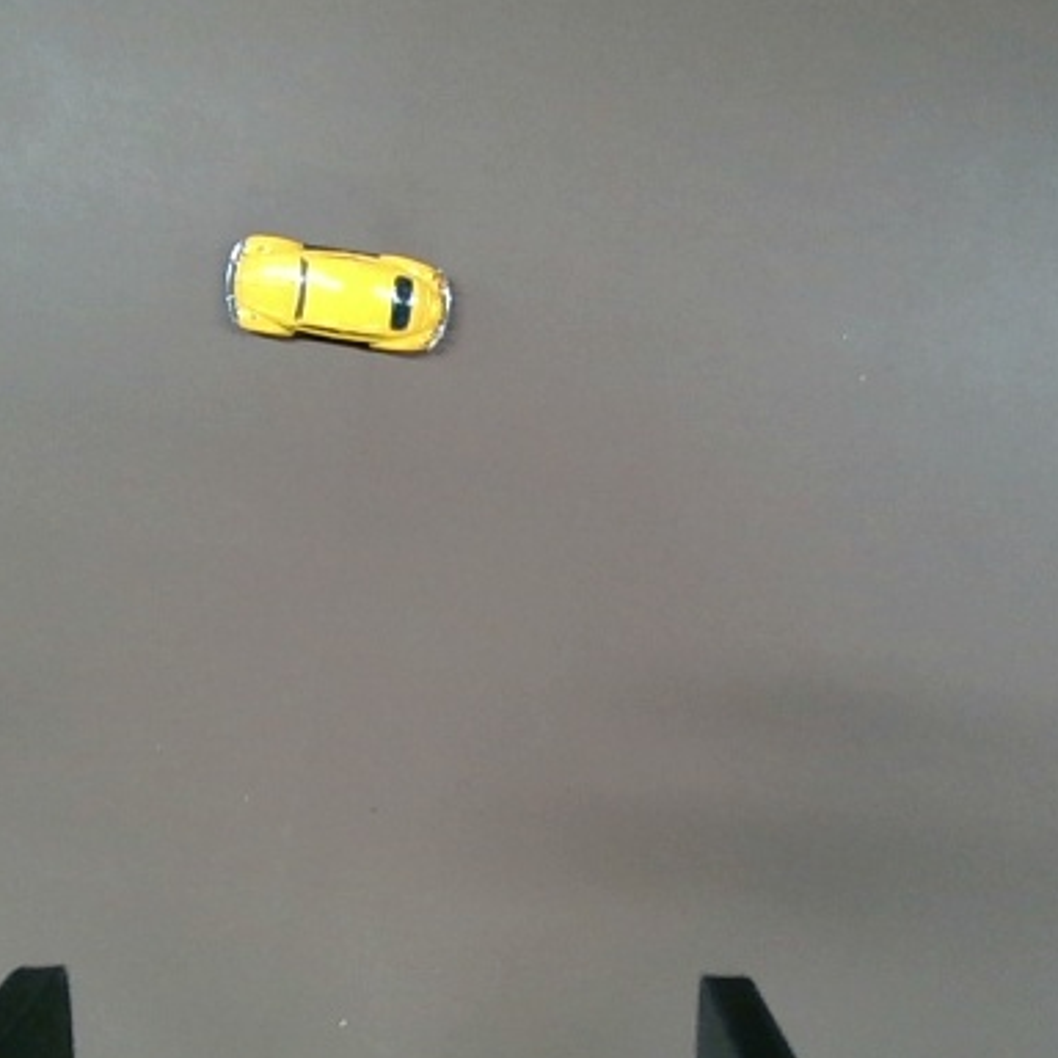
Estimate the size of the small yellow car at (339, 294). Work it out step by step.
True size ≈ 11.3 cm
Edge pixels: (228, 279), (451, 311)
Apparent size = √((451 - 228)² + (311 - 279)²) = 225 px
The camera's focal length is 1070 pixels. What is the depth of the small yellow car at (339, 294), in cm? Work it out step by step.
Distance from the camera = focal length × true size / apparent size = 1070 × 11.3 / 225 = 53.7 cm
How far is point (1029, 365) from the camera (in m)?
0.56
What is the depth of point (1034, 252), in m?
0.54
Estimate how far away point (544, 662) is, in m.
0.60
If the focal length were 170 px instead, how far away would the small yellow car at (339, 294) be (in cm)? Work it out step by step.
Distance from the camera = focal length × true size / apparent size = 170 × 11.3 / 225 = 8.5 cm
